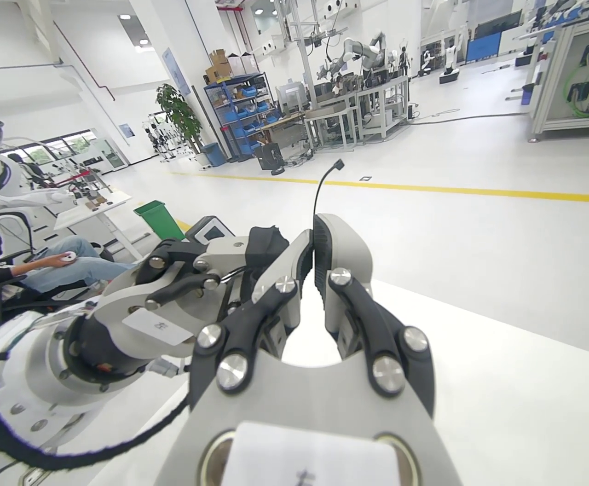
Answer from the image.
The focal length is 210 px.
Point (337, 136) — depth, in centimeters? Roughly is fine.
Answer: 388 centimeters
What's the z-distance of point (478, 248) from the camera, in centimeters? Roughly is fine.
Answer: 124 centimeters
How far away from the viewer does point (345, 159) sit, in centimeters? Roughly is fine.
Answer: 315 centimeters
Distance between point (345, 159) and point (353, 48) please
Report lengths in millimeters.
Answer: 1461 millimeters
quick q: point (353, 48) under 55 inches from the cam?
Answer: No
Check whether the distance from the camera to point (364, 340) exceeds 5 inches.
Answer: No
